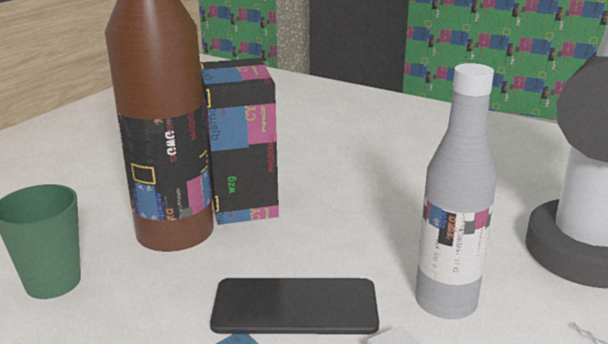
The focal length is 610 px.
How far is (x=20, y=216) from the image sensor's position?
0.607 m

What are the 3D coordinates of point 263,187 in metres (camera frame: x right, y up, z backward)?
(-0.046, -0.017, -0.703)

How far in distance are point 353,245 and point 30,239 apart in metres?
0.323

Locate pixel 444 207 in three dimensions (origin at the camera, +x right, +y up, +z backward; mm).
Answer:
(119, -30, -520)

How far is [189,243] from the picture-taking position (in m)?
0.670

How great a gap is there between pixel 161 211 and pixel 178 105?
0.118 metres

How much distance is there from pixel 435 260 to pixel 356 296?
0.087 meters

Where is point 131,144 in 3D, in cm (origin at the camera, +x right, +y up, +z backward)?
(-17.2, 2.7, -61.5)

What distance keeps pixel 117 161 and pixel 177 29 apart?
0.343 meters

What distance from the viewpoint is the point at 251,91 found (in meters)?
0.647

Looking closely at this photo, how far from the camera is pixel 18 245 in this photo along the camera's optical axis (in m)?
0.561

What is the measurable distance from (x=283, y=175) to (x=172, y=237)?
20.7 cm

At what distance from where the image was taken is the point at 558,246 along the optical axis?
0.612 meters

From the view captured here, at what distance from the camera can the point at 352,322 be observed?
556mm

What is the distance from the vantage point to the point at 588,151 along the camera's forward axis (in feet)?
1.845

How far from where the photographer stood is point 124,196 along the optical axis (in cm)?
77.3

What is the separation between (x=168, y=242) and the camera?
661mm
